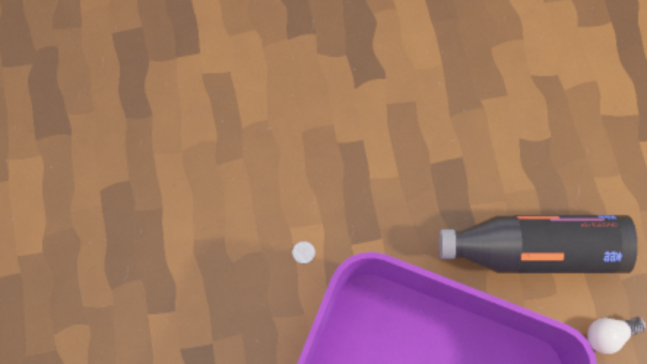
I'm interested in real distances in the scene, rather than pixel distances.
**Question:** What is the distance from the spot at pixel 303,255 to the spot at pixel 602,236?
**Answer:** ~30 centimeters

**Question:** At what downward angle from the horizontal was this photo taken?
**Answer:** ~74°

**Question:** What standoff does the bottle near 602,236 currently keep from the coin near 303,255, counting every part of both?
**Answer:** ~13 centimeters

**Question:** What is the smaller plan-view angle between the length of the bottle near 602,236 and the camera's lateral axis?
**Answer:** ~0°

